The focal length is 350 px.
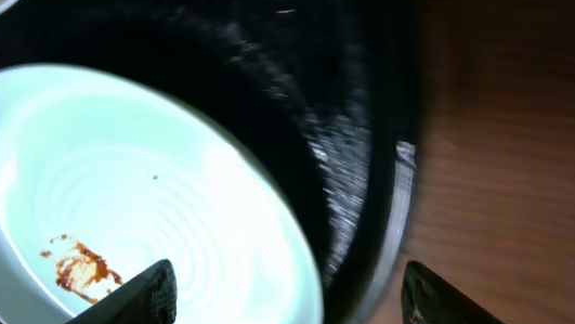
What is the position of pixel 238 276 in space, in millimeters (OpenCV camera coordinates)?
(-24, 56, 169)

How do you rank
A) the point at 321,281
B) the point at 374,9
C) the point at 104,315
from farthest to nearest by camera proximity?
1. the point at 321,281
2. the point at 374,9
3. the point at 104,315

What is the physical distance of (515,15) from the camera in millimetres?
107

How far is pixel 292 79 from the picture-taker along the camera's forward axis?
0.419ft

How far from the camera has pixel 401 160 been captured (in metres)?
0.132

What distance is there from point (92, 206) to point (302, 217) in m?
0.106

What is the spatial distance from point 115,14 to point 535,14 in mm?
143

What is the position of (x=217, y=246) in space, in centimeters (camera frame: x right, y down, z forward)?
(-3.3, 4.0, 16.5)

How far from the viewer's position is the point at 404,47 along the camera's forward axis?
11.6 cm

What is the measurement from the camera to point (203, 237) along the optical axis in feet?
0.541

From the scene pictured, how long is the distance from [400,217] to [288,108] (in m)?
0.062

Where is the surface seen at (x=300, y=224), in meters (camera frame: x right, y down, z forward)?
(0.006, 0.027, 0.151)

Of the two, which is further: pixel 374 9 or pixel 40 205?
pixel 40 205

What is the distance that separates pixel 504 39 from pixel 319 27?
0.058 meters

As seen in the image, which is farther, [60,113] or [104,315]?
[60,113]

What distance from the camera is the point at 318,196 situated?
0.475 feet

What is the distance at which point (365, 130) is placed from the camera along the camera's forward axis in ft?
0.427

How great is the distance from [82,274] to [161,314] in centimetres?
13.9

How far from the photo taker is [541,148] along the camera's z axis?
4.76 inches

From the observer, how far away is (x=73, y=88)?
146 millimetres

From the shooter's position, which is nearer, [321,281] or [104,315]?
[104,315]

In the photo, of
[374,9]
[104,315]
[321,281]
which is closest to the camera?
[104,315]

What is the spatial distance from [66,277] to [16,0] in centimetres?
14.5
